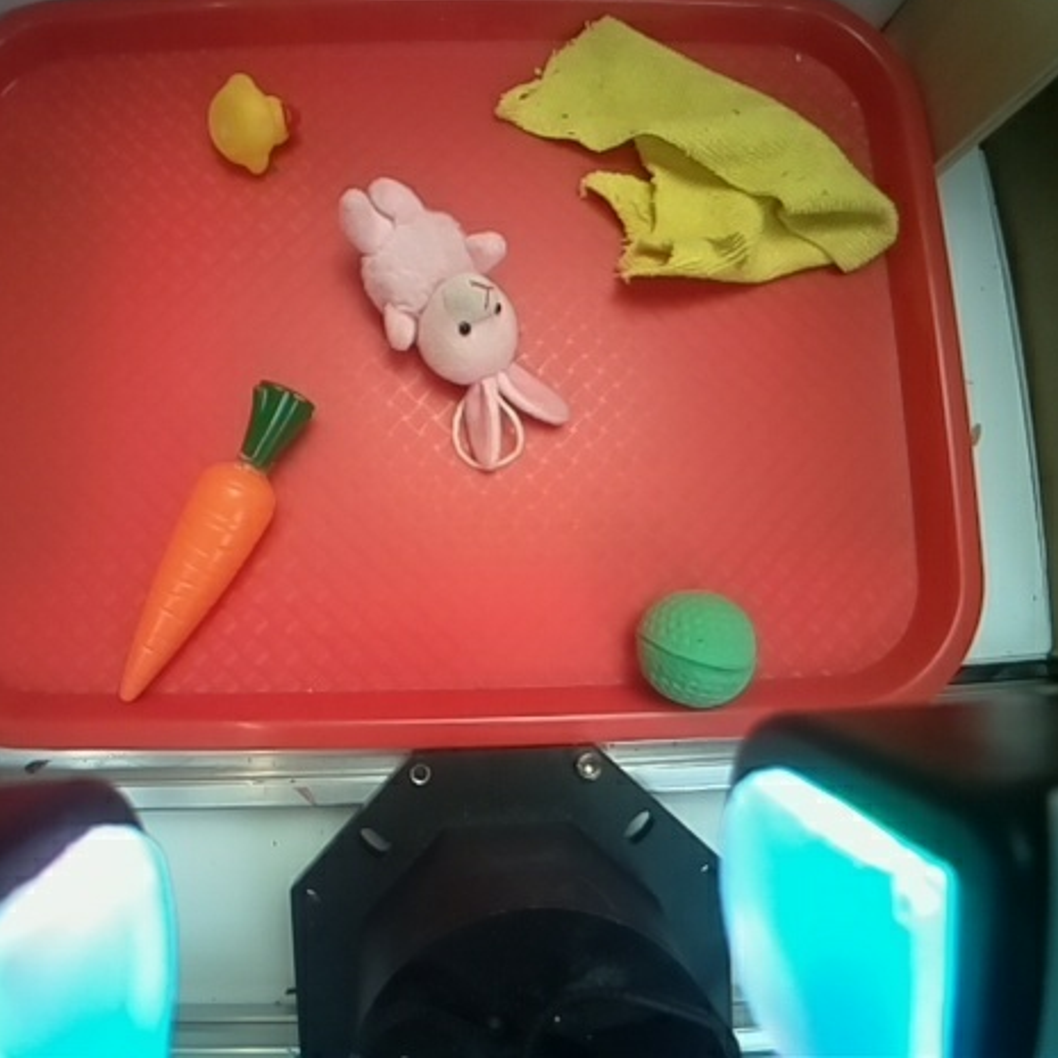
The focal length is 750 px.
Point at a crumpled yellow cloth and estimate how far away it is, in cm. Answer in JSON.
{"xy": [731, 171], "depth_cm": 29.5}
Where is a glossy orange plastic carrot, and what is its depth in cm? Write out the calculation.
Position in the image: (203, 567)
Edges: (134, 699), (289, 390)
Span in pixels = √((289 - 134)² + (699 - 390)²) = 346 px
True span ≈ 12.9 cm
Distance = focal length · true span / span in pixels = 750 · 12.9 / 346 = 28.0 cm
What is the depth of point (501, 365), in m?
0.278
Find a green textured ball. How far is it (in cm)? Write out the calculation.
Position in the image: (697, 649)
Edges: (638, 650), (756, 650)
Span in pixels = 756 - 638 = 118 px
True span ≈ 4.1 cm
Distance = focal length · true span / span in pixels = 750 · 4.1 / 118 = 26.1 cm
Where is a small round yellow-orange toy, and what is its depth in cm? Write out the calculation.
Position in the image: (246, 124)
Edges: (211, 98), (276, 148)
Span in pixels = √((276 - 211)² + (148 - 98)²) = 82 px
True span ≈ 3.1 cm
Distance = focal length · true span / span in pixels = 750 · 3.1 / 82 = 28.4 cm
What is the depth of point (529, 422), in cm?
29.6
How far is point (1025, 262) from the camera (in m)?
0.321
